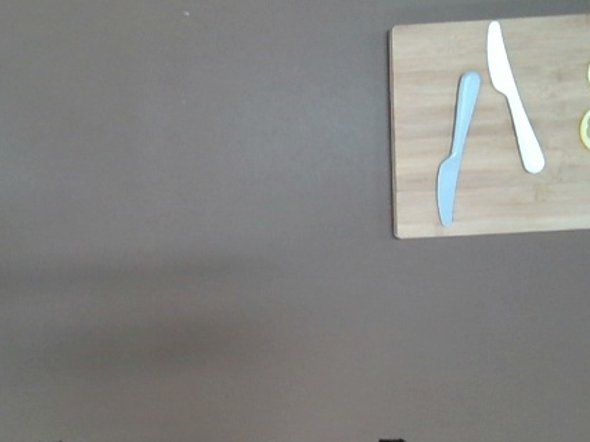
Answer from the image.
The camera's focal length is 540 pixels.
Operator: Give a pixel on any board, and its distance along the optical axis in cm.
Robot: (538, 184), 64 centimeters
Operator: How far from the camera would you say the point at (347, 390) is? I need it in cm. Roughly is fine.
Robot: about 66 centimeters
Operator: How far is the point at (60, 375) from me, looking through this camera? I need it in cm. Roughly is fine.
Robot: about 63 centimeters
